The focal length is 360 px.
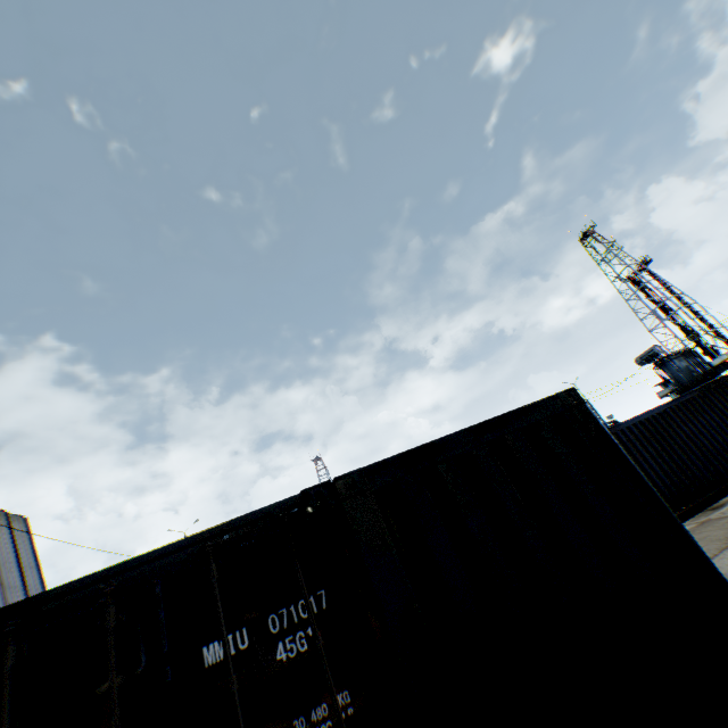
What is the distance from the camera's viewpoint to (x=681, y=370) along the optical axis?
84.2 feet

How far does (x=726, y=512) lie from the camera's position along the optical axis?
923 centimetres

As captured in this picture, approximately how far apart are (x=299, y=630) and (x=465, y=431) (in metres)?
1.97

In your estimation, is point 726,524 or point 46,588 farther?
point 46,588

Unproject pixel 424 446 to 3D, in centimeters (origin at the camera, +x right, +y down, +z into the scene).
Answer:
(53, 71, 315)

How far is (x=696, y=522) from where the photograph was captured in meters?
9.56

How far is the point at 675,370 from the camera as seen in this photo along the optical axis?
25.5 meters

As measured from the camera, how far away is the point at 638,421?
469 inches

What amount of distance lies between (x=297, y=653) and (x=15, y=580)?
21.5m

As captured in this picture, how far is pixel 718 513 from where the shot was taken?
945 cm

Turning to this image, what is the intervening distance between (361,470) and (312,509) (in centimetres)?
48

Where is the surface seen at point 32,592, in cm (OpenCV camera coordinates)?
(-1507, 1037, 1655)

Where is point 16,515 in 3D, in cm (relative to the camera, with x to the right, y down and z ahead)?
(-1745, 763, 1828)

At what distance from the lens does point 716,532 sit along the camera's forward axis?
812 cm

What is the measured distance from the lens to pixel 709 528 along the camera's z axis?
28.3 ft

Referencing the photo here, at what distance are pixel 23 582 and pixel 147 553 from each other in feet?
69.7

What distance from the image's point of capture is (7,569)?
15.8m

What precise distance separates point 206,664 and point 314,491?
1190mm

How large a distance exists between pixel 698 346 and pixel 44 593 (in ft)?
245
